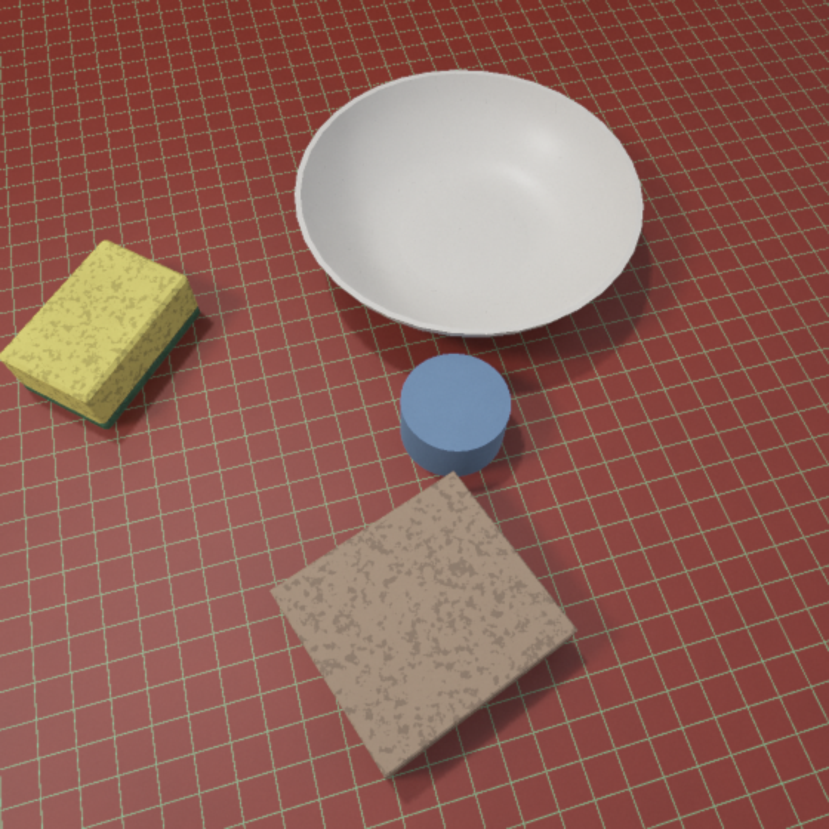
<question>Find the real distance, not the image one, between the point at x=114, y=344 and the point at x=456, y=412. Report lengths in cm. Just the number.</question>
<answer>17.4</answer>
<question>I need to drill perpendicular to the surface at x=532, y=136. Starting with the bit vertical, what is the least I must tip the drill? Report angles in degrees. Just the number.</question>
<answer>44</answer>
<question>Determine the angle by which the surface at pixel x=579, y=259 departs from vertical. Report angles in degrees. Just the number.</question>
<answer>54</answer>
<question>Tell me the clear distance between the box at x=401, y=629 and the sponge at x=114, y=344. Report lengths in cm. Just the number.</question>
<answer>13.1</answer>
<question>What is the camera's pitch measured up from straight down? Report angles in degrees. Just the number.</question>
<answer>27</answer>
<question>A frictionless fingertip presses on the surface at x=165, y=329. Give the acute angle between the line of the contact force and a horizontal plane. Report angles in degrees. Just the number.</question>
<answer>0</answer>
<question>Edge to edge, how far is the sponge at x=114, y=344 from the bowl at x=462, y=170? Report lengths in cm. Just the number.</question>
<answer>6.5</answer>
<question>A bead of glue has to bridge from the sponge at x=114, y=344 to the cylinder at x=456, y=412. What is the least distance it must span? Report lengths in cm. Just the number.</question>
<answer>13.0</answer>
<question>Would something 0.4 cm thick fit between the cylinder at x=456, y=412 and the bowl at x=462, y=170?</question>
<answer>Yes</answer>
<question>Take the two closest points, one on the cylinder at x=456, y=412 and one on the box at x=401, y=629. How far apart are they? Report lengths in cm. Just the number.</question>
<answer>0.9</answer>
